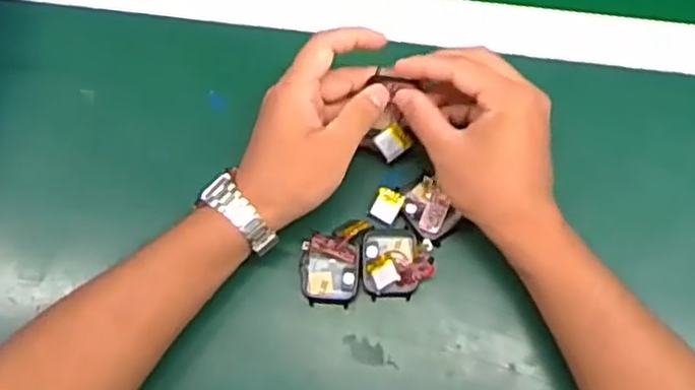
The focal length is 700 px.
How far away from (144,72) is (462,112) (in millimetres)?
224

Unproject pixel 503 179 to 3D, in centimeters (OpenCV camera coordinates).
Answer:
(9.0, -0.9, 40.5)

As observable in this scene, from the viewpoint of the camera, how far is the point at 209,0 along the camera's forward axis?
1.749 feet

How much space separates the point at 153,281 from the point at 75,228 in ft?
0.379

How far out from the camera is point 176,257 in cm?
41.1

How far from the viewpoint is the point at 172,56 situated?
0.494 meters

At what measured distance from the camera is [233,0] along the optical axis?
0.538m

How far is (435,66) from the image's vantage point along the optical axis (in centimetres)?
42.7

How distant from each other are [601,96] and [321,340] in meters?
0.261

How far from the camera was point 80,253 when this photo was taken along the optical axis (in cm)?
48.7

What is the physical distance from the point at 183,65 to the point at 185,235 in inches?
5.57

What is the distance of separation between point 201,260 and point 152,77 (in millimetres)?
152

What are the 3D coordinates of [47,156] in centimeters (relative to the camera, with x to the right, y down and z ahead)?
(-21.2, -2.7, 49.6)

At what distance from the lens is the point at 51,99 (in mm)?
502

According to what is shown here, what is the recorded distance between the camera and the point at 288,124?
1.370 ft

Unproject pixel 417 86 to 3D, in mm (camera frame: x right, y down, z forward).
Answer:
(45, -69, 451)

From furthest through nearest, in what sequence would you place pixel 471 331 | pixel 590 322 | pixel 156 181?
pixel 156 181 → pixel 471 331 → pixel 590 322

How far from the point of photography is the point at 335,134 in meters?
0.424

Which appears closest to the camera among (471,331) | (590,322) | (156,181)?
(590,322)

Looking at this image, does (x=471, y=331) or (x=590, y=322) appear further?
(x=471, y=331)

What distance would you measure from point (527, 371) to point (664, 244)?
13.0cm

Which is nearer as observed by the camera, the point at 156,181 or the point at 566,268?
the point at 566,268

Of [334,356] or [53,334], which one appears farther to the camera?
[334,356]
